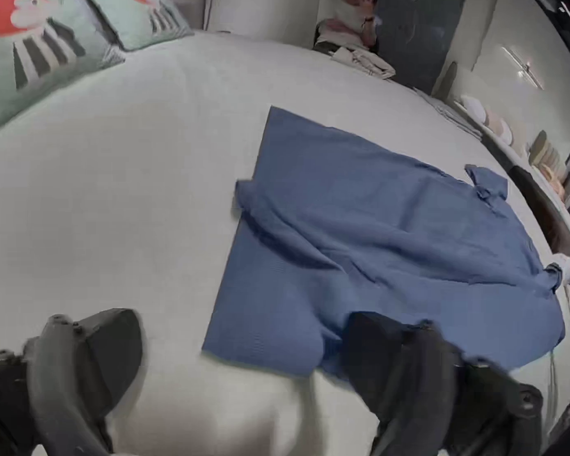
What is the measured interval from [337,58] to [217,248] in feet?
3.348

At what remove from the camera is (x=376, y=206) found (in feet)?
0.797

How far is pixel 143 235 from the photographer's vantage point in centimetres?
15.1

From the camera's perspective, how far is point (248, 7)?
1.625 m

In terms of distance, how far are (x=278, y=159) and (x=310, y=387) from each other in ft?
0.696

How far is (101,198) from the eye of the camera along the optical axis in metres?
0.157

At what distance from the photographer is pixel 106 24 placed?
1.232 feet

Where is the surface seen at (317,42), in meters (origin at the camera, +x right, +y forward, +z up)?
(0.263, 1.194, 1.184)

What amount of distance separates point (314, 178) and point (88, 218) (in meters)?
0.219

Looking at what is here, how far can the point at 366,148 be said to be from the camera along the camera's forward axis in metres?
0.325

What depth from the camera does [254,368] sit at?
0.123 meters

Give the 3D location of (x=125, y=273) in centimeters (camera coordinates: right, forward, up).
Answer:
(-10.5, 13.1, -3.4)

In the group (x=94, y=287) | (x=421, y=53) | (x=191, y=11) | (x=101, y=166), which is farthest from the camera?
(x=421, y=53)

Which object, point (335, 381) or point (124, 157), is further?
point (124, 157)

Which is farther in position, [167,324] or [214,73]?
[214,73]

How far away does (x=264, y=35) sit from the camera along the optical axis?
1.877 m

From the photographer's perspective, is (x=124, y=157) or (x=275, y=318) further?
(x=124, y=157)

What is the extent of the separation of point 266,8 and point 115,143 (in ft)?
8.361

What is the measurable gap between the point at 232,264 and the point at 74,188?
16.8 centimetres

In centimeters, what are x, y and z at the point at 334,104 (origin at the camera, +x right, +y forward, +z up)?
(10.7, 42.0, 24.3)

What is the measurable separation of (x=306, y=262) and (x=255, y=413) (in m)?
0.108

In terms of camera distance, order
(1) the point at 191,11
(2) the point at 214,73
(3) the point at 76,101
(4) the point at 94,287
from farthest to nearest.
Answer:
1. (1) the point at 191,11
2. (2) the point at 214,73
3. (3) the point at 76,101
4. (4) the point at 94,287

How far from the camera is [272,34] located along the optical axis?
6.102 feet
